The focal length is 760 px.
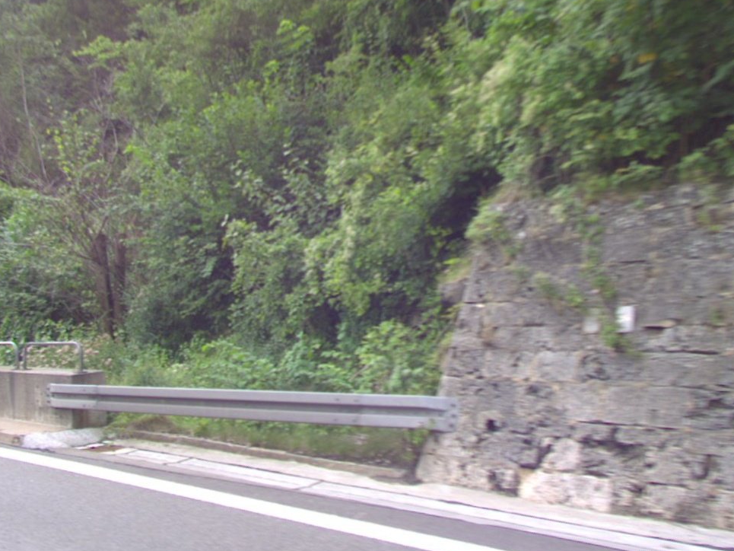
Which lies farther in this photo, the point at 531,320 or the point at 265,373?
the point at 265,373

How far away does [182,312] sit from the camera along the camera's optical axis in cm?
1519

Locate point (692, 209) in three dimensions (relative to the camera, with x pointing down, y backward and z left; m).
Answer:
(-0.50, -6.20, -2.58)

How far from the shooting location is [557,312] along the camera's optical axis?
6597 millimetres

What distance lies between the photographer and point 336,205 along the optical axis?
491 inches

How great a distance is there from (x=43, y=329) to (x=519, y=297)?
572 inches

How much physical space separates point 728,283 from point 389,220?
5.52 meters

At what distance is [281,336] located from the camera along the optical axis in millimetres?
11817

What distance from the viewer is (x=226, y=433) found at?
8.84 m

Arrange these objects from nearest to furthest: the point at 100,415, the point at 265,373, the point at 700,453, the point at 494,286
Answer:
the point at 700,453 < the point at 494,286 < the point at 100,415 < the point at 265,373

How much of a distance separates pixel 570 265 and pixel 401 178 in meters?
4.72

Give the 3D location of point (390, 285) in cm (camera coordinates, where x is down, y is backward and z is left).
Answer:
(14, -1030, -31)

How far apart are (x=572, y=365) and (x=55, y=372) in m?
9.12

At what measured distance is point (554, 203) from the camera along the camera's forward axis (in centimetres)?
706

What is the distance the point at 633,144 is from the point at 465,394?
259cm

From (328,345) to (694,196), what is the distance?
6.23 metres

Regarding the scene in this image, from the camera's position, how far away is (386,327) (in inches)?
421

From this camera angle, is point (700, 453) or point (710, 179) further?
point (710, 179)

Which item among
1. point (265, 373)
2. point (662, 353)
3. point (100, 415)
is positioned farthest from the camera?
point (265, 373)

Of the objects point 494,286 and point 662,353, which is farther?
point 494,286

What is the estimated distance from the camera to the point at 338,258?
1076cm

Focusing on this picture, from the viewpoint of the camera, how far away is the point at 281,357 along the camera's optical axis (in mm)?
11426

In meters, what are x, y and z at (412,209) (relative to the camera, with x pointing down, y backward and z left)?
(-0.81, -9.76, -0.57)
